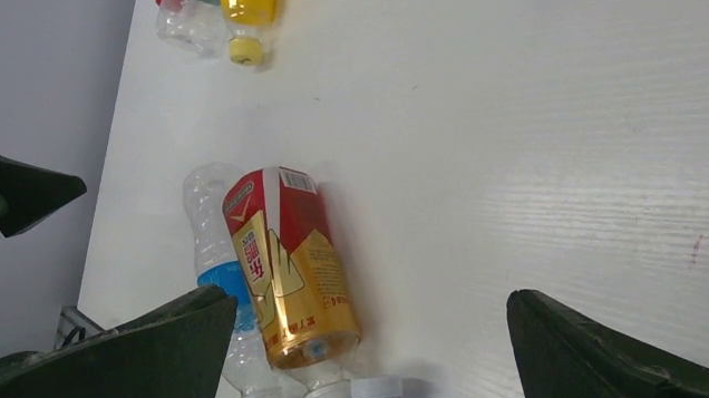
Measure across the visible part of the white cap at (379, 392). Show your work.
True size ≈ 3.1 cm
Opposite edges: (351, 396), (402, 390)
Size in pixels = √((402 − 351)² + (396 − 390)²) = 51 px
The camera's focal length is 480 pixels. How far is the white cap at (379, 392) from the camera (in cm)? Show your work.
Depth = focal length × true size / size in pixels = 480 × 3.1 / 51 = 29.2 cm
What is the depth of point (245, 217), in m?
0.348
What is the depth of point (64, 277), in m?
0.776
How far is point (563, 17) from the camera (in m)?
0.275
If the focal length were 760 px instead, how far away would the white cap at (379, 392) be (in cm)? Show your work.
Depth = focal length × true size / size in pixels = 760 × 3.1 / 51 = 46.2 cm
